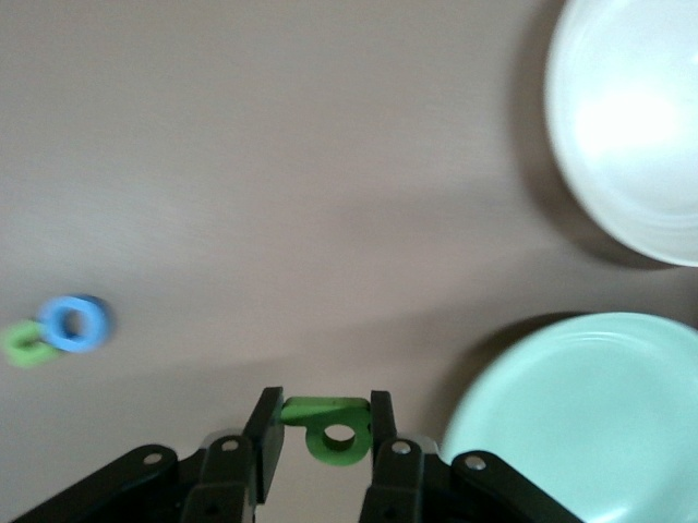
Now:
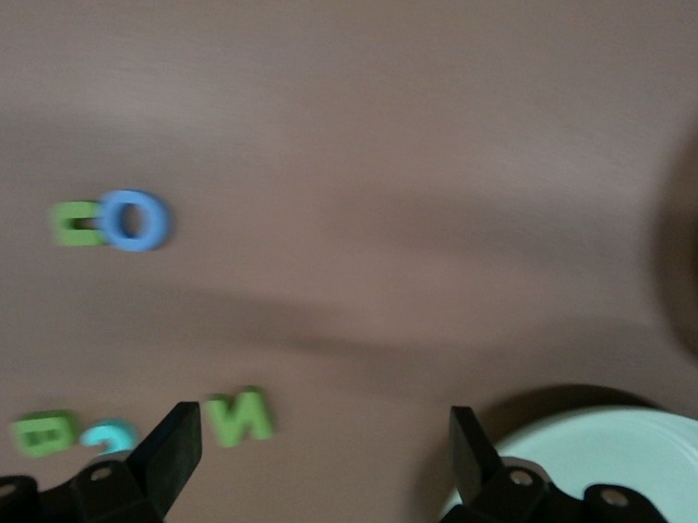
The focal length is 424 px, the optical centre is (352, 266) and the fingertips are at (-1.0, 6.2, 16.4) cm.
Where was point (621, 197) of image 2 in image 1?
[486, 164]
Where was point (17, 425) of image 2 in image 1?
out of view
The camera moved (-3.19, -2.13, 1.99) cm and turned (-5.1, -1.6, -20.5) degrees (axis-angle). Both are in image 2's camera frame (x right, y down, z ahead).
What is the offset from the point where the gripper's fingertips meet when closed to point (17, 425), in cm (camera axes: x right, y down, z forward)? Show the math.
In image 1: out of view, so can't triangulate
Depth by eye ≈ 23.9 cm
Right of the camera ≈ -19.0 cm
Down from the camera ≈ 9.1 cm
From the fingertips = (right, down, depth) - fingertips = (-19.0, 9.1, 23.9) - (-1.0, 6.2, 16.4) = (-18.0, 2.9, 7.5) cm
Would the fingertips close on that exact spot? no
